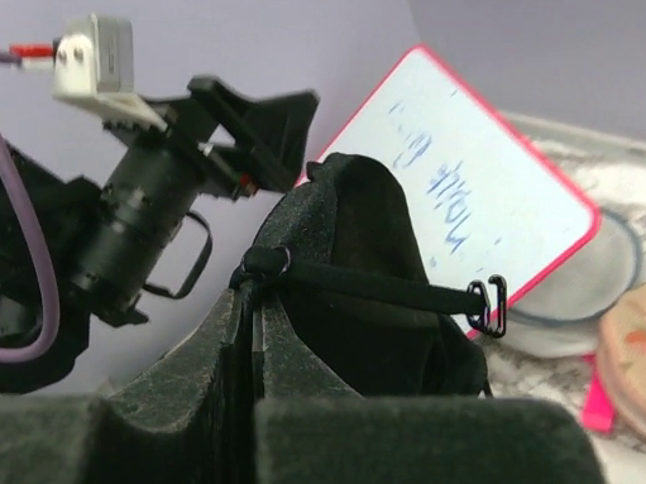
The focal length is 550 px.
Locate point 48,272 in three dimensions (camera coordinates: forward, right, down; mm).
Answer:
(290, -152, 17)

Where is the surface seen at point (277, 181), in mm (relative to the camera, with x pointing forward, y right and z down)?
(363, -31, -40)

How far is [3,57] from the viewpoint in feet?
0.931

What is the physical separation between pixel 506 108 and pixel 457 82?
244mm

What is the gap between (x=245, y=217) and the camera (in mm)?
850

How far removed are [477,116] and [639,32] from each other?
20.4 centimetres

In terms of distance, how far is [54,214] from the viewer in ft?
0.976

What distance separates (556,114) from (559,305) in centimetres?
36.1

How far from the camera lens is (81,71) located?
289 millimetres

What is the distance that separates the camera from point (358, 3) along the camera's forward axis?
2.743 feet

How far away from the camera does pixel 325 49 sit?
2.725ft

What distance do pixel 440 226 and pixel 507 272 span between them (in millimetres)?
106

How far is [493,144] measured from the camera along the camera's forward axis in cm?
62.1

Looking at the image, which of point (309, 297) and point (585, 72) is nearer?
point (309, 297)

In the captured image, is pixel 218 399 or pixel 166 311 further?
pixel 166 311

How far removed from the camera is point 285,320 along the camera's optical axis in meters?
0.118

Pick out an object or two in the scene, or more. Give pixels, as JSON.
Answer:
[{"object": "hook", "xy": [491, 307]}]

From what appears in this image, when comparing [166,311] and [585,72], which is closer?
[585,72]
